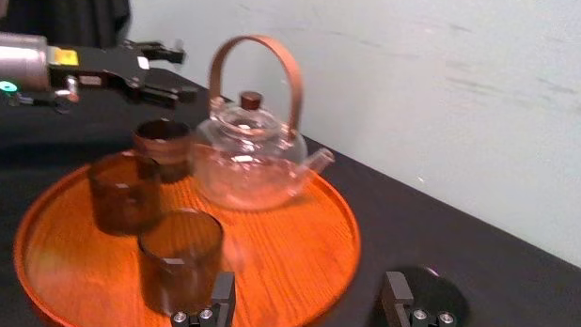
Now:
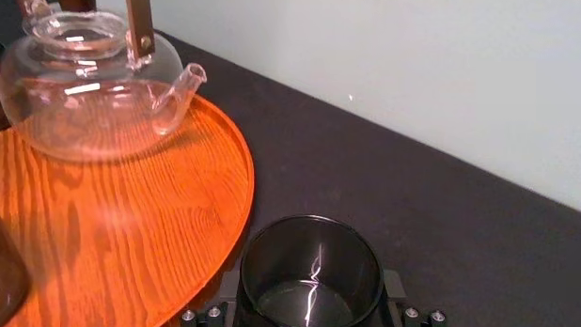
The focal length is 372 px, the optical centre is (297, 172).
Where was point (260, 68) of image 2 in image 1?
[346, 152]
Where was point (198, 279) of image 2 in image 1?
[327, 296]
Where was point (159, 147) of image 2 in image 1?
[283, 204]
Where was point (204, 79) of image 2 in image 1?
[333, 160]
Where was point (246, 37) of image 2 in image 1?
[338, 128]
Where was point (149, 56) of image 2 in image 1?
[292, 142]
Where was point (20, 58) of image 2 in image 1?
[206, 135]
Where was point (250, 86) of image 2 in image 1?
[340, 166]
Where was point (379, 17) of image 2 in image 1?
[448, 123]
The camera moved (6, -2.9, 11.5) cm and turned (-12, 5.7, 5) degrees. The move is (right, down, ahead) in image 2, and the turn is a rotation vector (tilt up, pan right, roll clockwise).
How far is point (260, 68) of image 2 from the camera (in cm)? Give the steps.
In image 1: (346, 152)
Lens distortion: small
With the camera's turn undone = (346, 152) rotated by (12, -5.7, -5) degrees = (304, 70)
Shift in x = 304 − 260 = 44 px
Pixels from centre = 304 − 297 = 7 px
Depth = (focal length × move right − pixels from centre × move ahead) / shift = (372 × 6 − 7 × 11.5) / 44 = (2232 − 80.5) / 44 = 2151.5 / 44 = 48.9 cm
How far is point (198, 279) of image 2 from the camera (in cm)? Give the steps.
In image 1: (327, 296)
Lens distortion: small
With the camera's turn undone = (327, 296) rotated by (12, -5.7, -5) degrees = (296, 212)
Shift in x = 296 − 198 = 98 px
Pixels from centre = 296 − 297 = -1 px
Depth = (focal length × move right − pixels from centre × move ahead) / shift = (372 × 6 − (-1) × 11.5) / 98 = (2232 − (-11.5)) / 98 = 2243.5 / 98 = 22.9 cm
